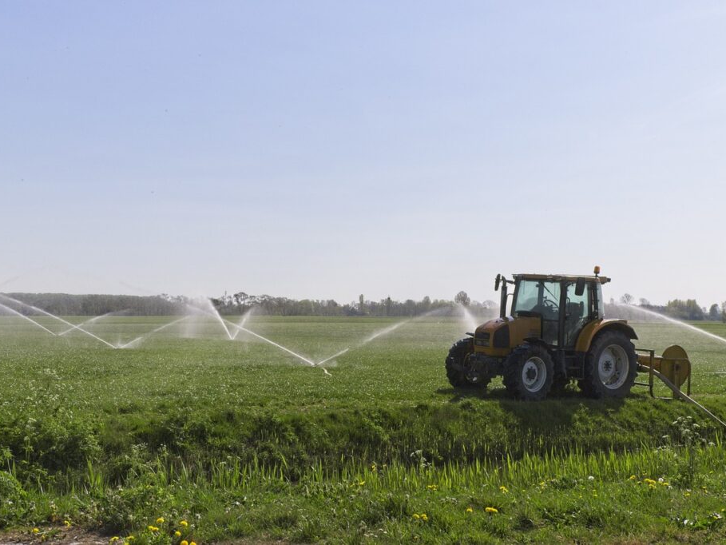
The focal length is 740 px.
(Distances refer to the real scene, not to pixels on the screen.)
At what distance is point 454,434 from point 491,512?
5.98 metres

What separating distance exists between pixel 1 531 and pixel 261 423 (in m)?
5.89

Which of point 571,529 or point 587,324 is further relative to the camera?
point 587,324

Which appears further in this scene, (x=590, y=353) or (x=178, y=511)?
(x=590, y=353)

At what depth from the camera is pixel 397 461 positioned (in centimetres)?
1386

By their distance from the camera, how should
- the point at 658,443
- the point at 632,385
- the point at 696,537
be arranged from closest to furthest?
the point at 696,537
the point at 658,443
the point at 632,385

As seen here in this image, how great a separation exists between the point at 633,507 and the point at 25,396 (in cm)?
1312

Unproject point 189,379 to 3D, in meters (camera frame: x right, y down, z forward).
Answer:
(-5.13, 3.16, 21.88)

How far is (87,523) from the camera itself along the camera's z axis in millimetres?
9228

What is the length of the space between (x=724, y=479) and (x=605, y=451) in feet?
15.5

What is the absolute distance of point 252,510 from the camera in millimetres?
9528

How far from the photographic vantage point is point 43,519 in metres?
9.52

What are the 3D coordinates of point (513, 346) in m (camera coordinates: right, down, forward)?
(3.59, 1.77, 17.68)

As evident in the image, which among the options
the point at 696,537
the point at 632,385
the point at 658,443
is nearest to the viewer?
the point at 696,537

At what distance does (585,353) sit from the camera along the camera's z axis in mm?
18368

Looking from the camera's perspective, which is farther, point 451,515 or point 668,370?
point 668,370

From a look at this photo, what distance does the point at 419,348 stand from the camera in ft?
131

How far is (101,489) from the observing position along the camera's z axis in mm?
11032

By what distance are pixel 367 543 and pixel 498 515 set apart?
70.0 inches

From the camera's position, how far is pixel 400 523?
8.86 meters

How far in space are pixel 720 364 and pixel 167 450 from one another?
2621cm

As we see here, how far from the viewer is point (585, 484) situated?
10.6 m

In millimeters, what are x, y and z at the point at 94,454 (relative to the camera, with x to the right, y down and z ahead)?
(-4623, 3132, 12742)
